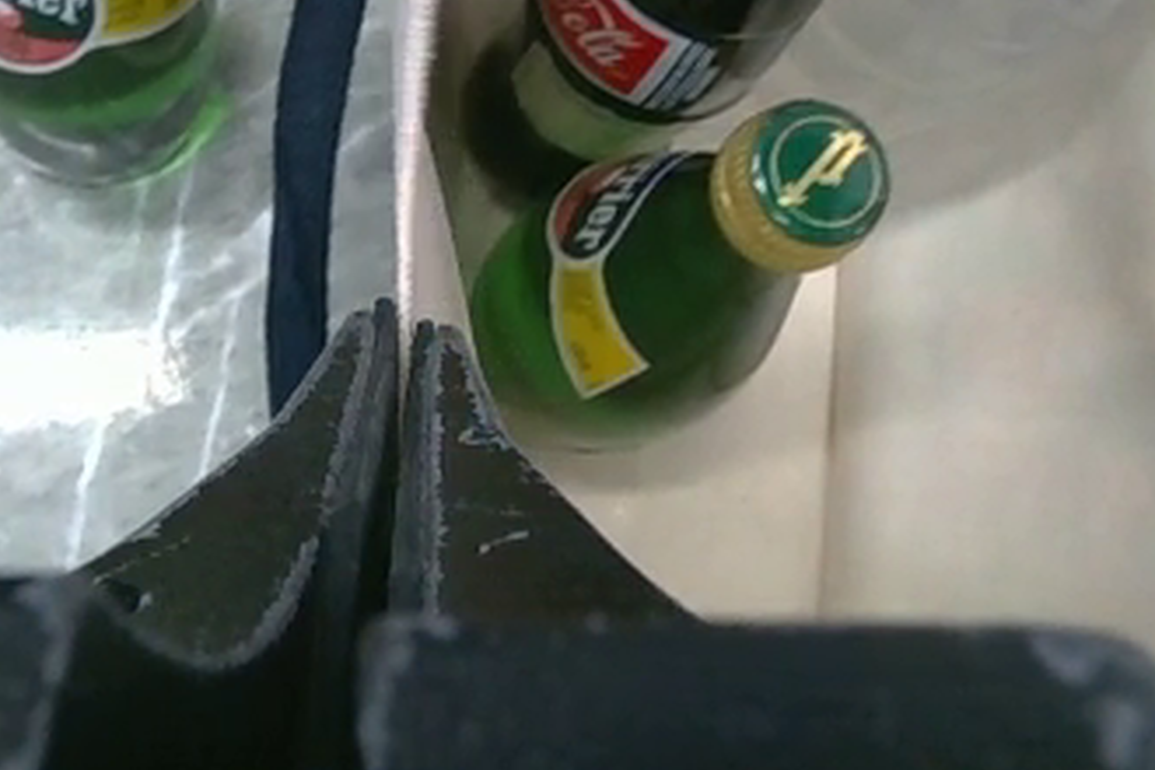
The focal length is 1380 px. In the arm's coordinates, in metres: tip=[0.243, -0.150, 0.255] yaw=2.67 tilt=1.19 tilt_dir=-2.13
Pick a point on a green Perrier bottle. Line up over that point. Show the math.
Green Perrier bottle: pixel (631, 299)
Going straight down, the gripper lands at: (271, 506)
Error right in the picture ~ 0.062 m
Error up in the picture ~ 0.034 m
Picture right, in the arm's axes = (cos(yaw), sin(yaw)) = (cos(2.67), sin(2.67)) = (-0.891, 0.454)
Picture up, in the arm's axes = (-sin(yaw), cos(yaw)) = (-0.454, -0.891)
Move = error right * picture right + error up * picture up = 0.062 * (-0.891, 0.454) + 0.034 * (-0.454, -0.891) = (-0.071, -0.002) m
Goal = tip + move = (0.243, -0.150) + (-0.071, -0.002) = (0.172, -0.152) m
Length of the move = sqrt((-0.071)**2 + (-0.002)**2) = 0.071 m
Lined up before moving (within 0.02 m)? 0.071 >= 0.02, so no
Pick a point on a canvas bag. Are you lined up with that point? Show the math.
Canvas bag: pixel (981, 432)
Going straight down, the gripper lands at: (271, 506)
Error right in the picture ~ 0.175 m
Error up in the picture ~ 0.018 m
Picture right, in the arm's axes = (cos(yaw), sin(yaw)) = (cos(2.67), sin(2.67)) = (-0.891, 0.454)
Picture up, in the arm's axes = (-sin(yaw), cos(yaw)) = (-0.454, -0.891)
Move = error right * picture right + error up * picture up = 0.175 * (-0.891, 0.454) + 0.018 * (-0.454, -0.891) = (-0.164, 0.063) m
Goal = tip + move = (0.243, -0.150) + (-0.164, 0.063) = (0.079, -0.087) m
Length of the move = sqrt((-0.164)**2 + 0.063**2) = 0.176 m
Lined up (within 0.02 m)? 0.176 >= 0.02, so no
